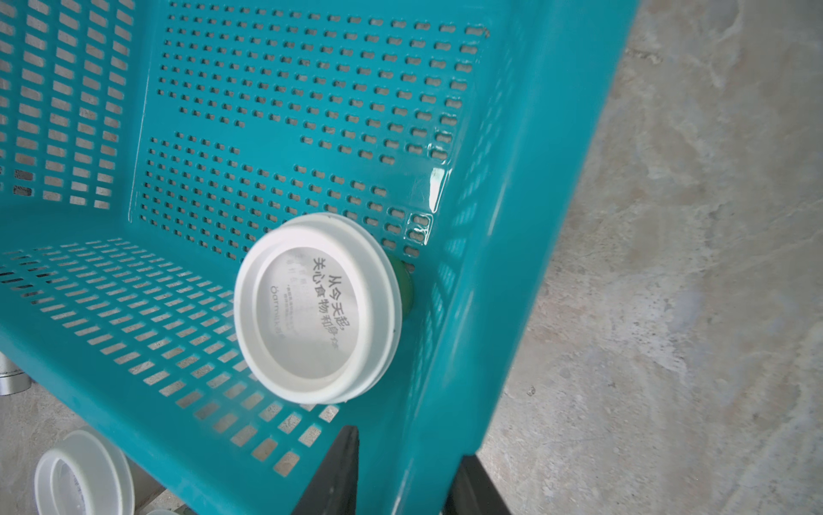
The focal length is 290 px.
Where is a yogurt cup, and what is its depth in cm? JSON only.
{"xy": [318, 299], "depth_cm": 11.8}
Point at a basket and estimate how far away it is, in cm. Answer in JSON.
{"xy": [193, 122], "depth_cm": 23.3}
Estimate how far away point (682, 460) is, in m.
0.141
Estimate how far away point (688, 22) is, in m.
0.133
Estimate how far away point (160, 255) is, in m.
0.237
